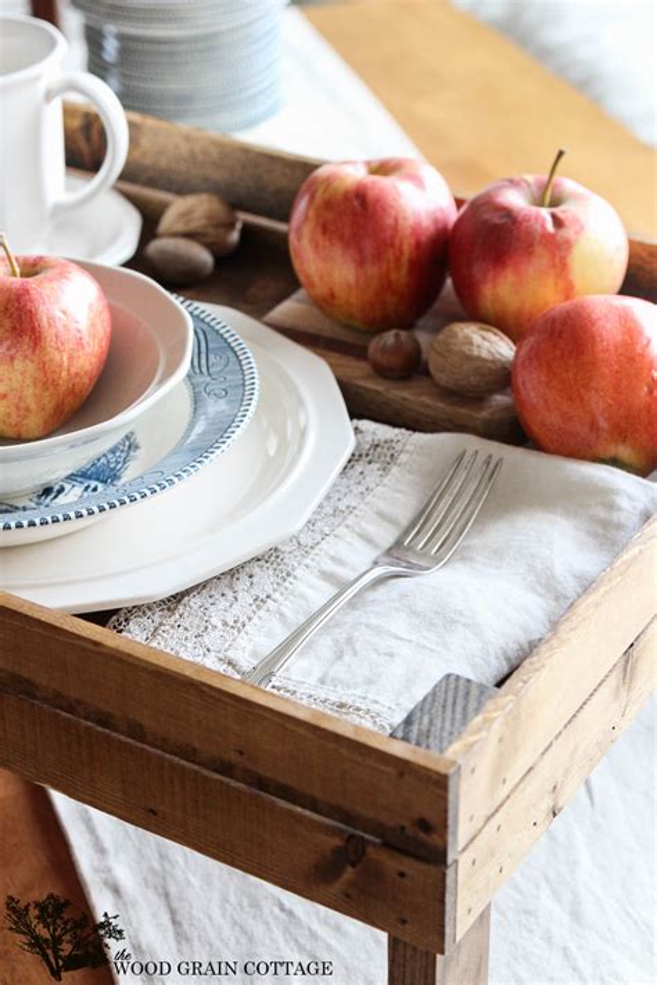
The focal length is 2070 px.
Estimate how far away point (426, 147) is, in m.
1.40
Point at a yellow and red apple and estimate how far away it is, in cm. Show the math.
Position in the image: (534, 250)
Opposite edges: (452, 276), (620, 220)
Size in the image = sqrt((620 - 452)**2 + (276 - 220)**2) = 177 px
Real size ~ 8.3 cm
Depth = focal length * real size / size in the image = 2070 * 8.3 / 177 = 97.1 cm
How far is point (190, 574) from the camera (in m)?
0.83
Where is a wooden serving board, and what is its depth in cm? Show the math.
Position in the image: (395, 392)
Opposite edges: (270, 312), (523, 437)
Size in the image = sqrt((523 - 270)**2 + (437 - 312)**2) = 282 px
Real size ~ 13.2 cm
Depth = focal length * real size / size in the image = 2070 * 13.2 / 282 = 96.9 cm
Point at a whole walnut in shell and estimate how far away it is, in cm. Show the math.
Position in the image: (471, 359)
Opposite edges: (428, 353), (510, 365)
Size in the image = sqrt((510 - 428)**2 + (365 - 353)**2) = 83 px
Real size ~ 3.8 cm
Depth = focal length * real size / size in the image = 2070 * 3.8 / 83 = 94.8 cm
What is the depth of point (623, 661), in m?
0.82
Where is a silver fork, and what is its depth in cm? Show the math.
Position in the image: (405, 550)
Opposite edges: (252, 683), (502, 462)
Size in the image = sqrt((502 - 252)**2 + (683 - 462)**2) = 334 px
Real size ~ 13.9 cm
Depth = focal length * real size / size in the image = 2070 * 13.9 / 334 = 86.1 cm
